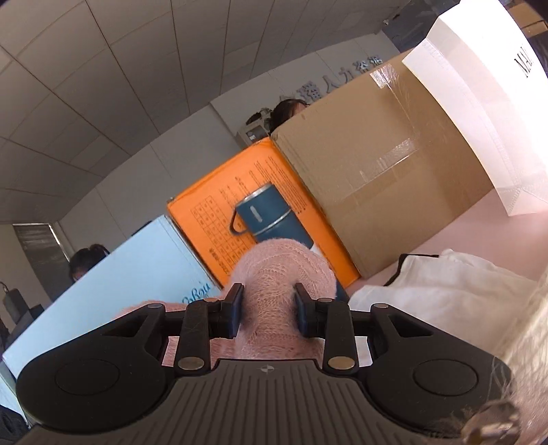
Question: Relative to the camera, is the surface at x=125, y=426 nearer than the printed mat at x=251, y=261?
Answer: I don't see any printed mat in this image.

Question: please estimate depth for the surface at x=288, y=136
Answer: About 0.349 metres

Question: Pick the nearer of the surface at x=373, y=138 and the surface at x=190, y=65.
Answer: The surface at x=373, y=138

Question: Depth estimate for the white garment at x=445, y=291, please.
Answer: About 0.213 metres

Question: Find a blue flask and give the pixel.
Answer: x=270, y=219

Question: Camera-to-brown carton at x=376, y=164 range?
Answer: About 0.335 metres

